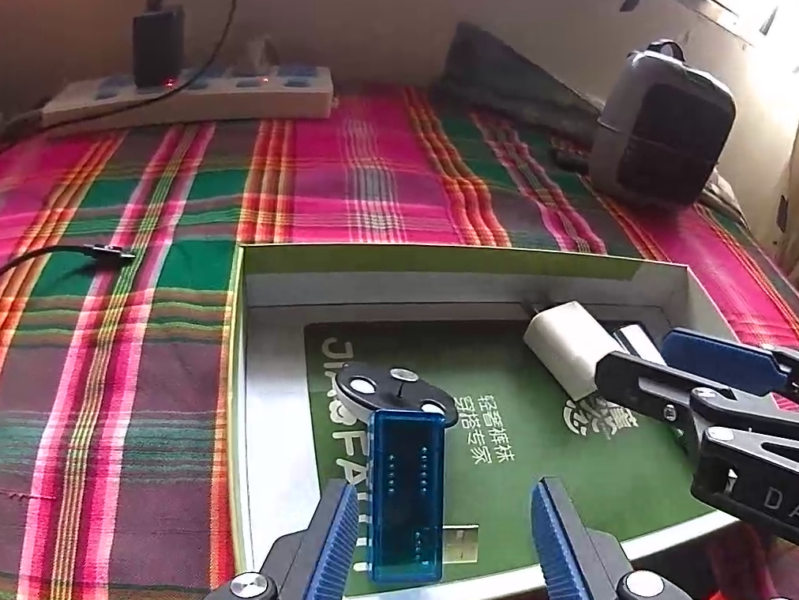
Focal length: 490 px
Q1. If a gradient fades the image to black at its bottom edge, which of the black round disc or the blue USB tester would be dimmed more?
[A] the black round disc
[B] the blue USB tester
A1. B

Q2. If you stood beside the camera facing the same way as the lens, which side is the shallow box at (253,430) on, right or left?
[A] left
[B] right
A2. A

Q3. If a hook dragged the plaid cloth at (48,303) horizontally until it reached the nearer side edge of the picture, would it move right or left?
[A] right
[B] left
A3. B

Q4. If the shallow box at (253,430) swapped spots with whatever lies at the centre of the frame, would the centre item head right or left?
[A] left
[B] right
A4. A

